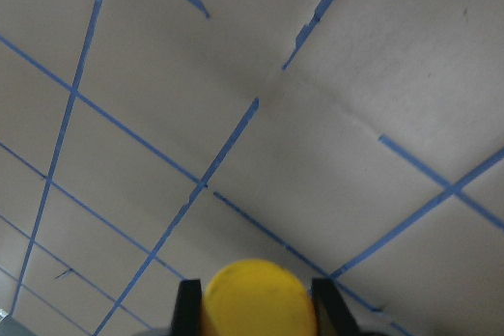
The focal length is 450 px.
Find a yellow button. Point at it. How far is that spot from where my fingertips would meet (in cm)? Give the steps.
Where the fingertips would meet: at (256, 306), depth ≈ 16.0 cm
Yellow button: at (258, 316), depth ≈ 14.0 cm
Ahead = object depth − fingertip depth = 14.0 − 16.0 = -2.0 cm
Right of the fingertips ≈ -0.1 cm
Down from the fingertips ≈ -0.4 cm
Distance = √(ahead² + right² + down²) = √((-2.0)² + (-0.1)² + (-0.4)²) = 2.0 cm
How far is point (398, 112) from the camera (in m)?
0.488
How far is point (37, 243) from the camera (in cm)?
100.6
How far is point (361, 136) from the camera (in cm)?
52.3
